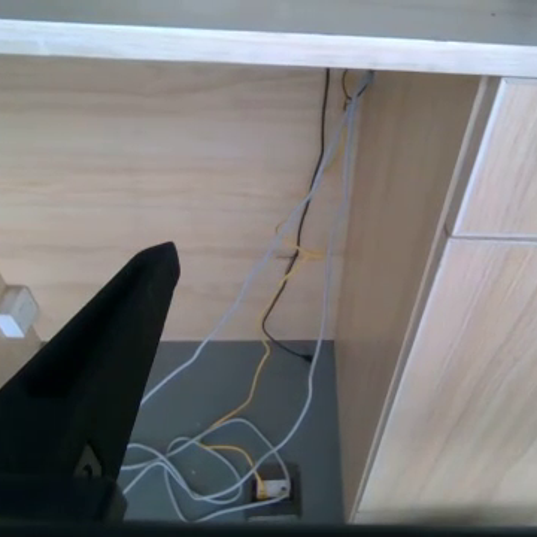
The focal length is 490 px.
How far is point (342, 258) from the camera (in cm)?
108.4
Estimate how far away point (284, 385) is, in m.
1.22
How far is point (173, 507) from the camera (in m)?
1.05
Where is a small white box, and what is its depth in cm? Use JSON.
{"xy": [15, 312], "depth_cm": 108.5}
